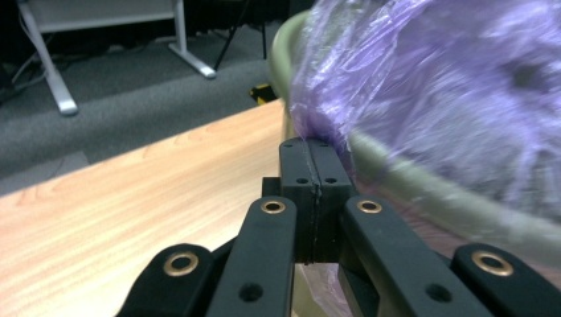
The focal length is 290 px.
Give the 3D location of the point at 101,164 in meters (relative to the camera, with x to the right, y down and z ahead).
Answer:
(-0.202, 0.006, 0.321)

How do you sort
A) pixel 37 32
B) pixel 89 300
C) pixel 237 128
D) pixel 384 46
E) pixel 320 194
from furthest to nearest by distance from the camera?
pixel 37 32
pixel 237 128
pixel 89 300
pixel 384 46
pixel 320 194

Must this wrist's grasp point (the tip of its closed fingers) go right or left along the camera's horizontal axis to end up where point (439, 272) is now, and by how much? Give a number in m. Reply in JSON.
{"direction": "right", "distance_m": 0.019}

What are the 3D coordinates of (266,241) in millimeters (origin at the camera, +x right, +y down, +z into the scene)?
(-3, 17, 61)

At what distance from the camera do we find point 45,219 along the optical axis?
0.865 feet

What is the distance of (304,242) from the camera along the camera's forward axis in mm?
84

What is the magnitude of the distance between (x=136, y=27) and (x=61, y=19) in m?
0.489

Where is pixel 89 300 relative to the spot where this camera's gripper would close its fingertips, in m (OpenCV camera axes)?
(-0.158, 0.108, 0.109)

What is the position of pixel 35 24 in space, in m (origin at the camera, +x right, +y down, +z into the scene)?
(-1.153, -0.632, 1.339)

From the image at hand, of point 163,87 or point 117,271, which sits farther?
point 163,87

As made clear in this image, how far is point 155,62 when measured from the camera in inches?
71.85

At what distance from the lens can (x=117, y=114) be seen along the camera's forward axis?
1.398 metres

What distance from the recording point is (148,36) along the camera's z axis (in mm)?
1947

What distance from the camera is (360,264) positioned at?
70 mm

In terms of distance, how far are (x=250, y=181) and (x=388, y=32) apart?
9.35 inches

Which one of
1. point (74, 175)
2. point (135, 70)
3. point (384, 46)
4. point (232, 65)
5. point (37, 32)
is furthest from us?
point (232, 65)

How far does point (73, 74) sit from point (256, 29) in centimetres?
143.5

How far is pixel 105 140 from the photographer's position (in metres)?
1.259

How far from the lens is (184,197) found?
305mm

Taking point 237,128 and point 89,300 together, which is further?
point 237,128

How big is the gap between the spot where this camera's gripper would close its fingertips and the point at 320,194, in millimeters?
32

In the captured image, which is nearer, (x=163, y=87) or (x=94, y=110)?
(x=94, y=110)

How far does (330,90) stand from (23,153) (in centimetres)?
146.2

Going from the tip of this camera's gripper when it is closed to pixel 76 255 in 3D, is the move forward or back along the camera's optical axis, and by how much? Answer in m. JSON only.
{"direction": "forward", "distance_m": 0.132}

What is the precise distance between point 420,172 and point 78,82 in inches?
74.46

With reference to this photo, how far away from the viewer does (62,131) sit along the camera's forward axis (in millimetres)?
1259

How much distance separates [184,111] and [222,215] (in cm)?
132.0
